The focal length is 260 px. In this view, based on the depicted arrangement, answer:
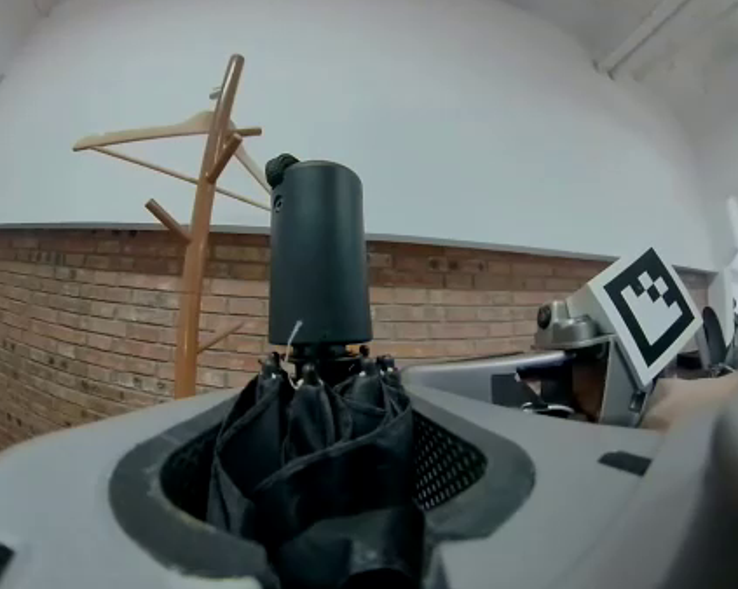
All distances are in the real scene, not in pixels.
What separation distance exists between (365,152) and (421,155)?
181mm

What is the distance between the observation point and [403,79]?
2.489 feet

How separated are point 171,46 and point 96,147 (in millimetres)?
885

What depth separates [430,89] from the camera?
2.556 feet

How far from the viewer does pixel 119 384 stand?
651mm

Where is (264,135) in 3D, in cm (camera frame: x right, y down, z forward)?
(-30.3, -47.8, 65.4)

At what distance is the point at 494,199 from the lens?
81.9 cm

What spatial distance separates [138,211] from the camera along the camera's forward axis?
1.858 feet

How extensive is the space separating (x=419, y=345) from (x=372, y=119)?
2.482 ft

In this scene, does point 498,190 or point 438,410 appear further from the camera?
point 498,190

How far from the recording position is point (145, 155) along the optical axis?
566 millimetres

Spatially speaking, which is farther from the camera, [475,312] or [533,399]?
[475,312]

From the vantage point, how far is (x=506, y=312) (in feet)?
3.207

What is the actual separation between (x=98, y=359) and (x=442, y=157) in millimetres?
1375

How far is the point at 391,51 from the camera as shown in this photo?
75.5 cm

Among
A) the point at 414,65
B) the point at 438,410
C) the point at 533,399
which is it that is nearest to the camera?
the point at 438,410

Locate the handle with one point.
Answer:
(320, 251)

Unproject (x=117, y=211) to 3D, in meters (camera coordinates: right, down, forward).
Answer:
(-0.750, -0.233, 0.548)
